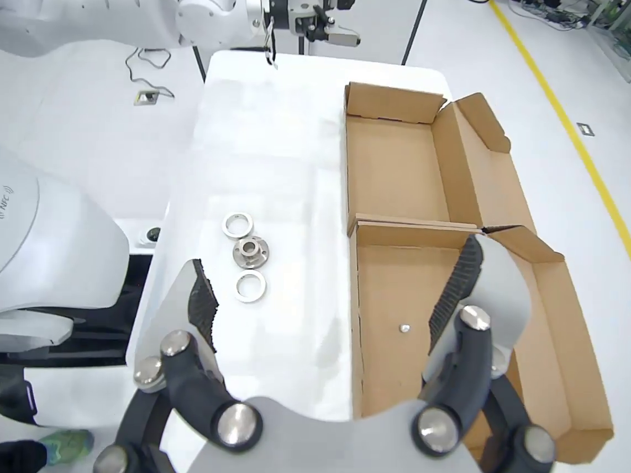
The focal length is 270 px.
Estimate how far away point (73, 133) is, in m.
1.34
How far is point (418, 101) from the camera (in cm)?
56.5
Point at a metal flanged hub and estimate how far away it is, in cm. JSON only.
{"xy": [251, 252], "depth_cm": 42.0}
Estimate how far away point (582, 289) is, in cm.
131.3
